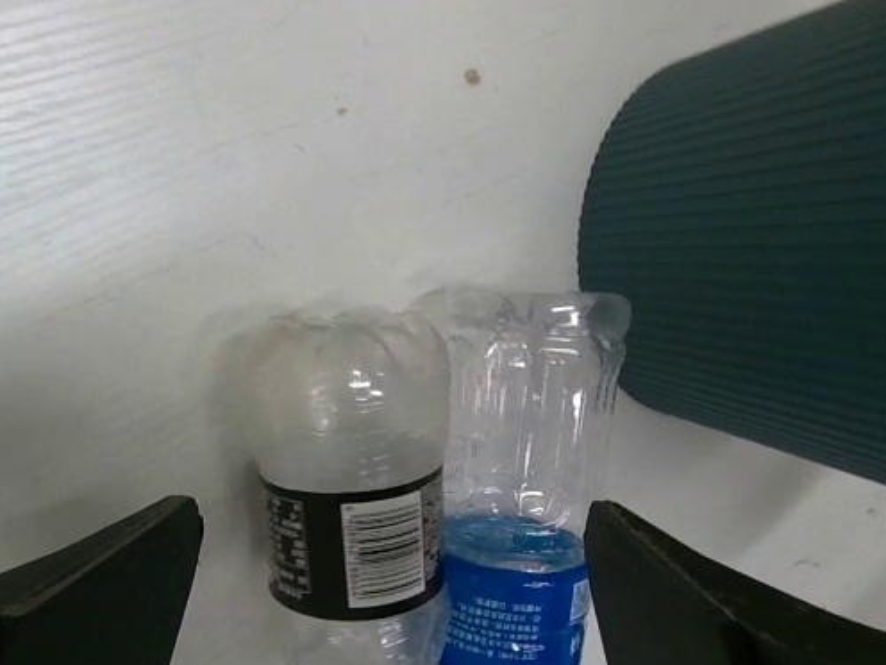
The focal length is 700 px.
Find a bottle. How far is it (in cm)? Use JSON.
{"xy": [345, 397], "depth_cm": 18.7}
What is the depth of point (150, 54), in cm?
19.2
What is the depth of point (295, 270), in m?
0.23
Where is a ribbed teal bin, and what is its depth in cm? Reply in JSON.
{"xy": [790, 213], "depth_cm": 20.7}
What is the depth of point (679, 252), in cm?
24.7
